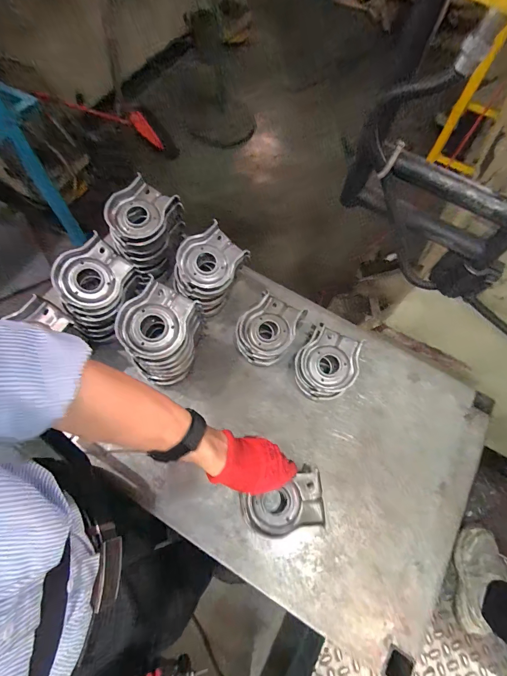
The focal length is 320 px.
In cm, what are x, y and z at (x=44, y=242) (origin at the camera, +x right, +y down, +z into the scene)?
(-90.8, -40.7, 146.3)

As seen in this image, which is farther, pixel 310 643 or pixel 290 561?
pixel 310 643

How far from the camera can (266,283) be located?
71.7 cm

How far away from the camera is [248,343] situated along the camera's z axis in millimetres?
617

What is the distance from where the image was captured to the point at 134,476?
0.531m

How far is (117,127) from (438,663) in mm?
2510

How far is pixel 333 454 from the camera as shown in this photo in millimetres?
568

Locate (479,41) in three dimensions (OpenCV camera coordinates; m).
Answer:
(0.162, -0.210, 0.234)

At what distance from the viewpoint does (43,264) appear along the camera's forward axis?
1457mm

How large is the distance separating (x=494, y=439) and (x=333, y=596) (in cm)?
65.3

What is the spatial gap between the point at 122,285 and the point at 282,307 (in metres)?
0.303

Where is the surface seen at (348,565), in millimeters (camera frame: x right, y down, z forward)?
(153, 367, 488)

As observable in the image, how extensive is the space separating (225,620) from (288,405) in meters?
0.949

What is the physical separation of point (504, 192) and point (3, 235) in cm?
175.1

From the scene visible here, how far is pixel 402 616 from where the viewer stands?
1.495ft

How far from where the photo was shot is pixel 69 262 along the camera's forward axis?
57.0cm

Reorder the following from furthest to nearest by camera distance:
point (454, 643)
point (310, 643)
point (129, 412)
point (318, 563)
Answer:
point (310, 643), point (454, 643), point (318, 563), point (129, 412)

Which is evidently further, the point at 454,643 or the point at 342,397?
the point at 454,643

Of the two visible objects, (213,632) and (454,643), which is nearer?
(454,643)

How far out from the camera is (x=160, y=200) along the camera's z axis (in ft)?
2.104

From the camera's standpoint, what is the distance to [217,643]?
1.009 meters

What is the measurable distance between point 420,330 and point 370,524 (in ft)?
1.268

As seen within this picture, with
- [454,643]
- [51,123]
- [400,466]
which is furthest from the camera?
[51,123]
